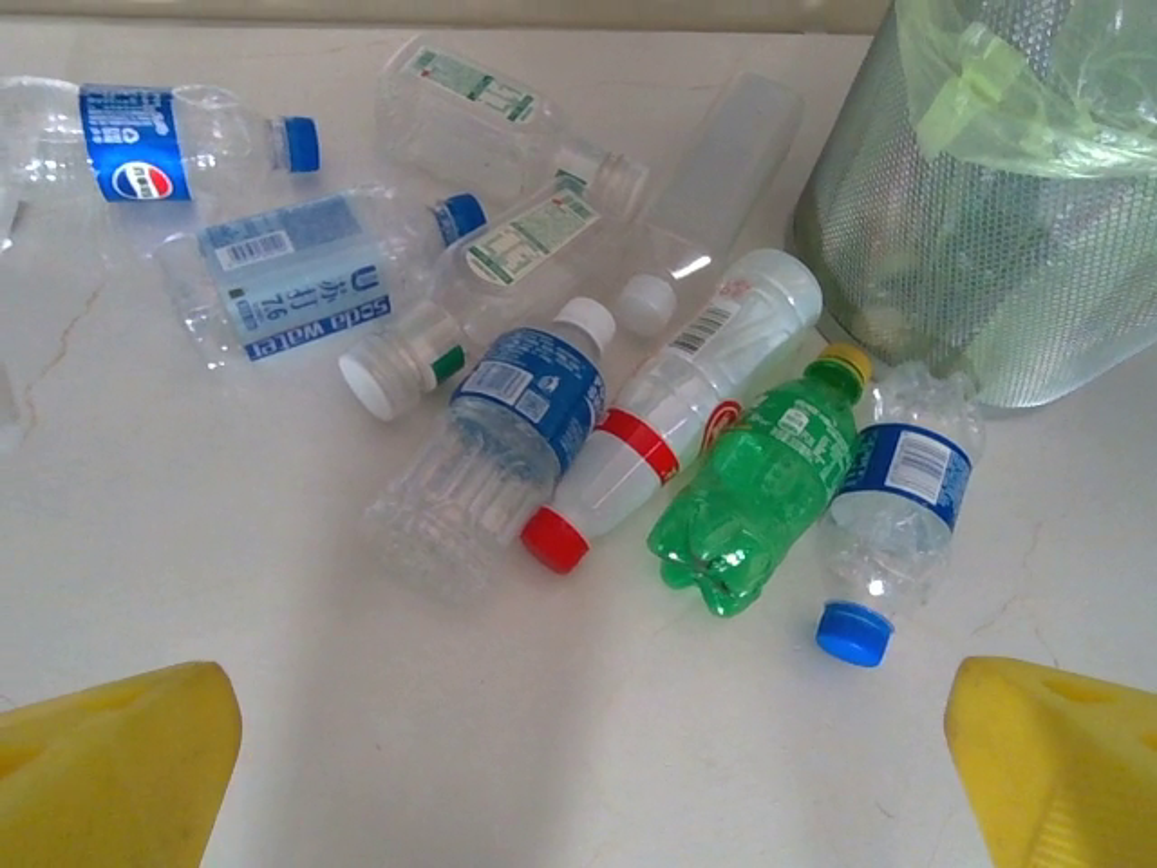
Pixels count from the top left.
Operator: Knock the red cap @ (555, 541) into the blue cap @ (854, 635): which way does the blue cap @ (854, 635) go on camera, right or left?
Robot: right
Operator: Someone meant to say 'the left one' of the red cap @ (555, 541) and the blue cap @ (854, 635), as the camera sees them, but said 'the right one' by mistake. Which did they intend, the blue cap @ (854, 635) or the red cap @ (555, 541)?
Robot: the red cap
Operator: Measured horizontally, which side edge of the photo is a longer distance from the green bottle @ (760, 480): left or right?
Robot: left
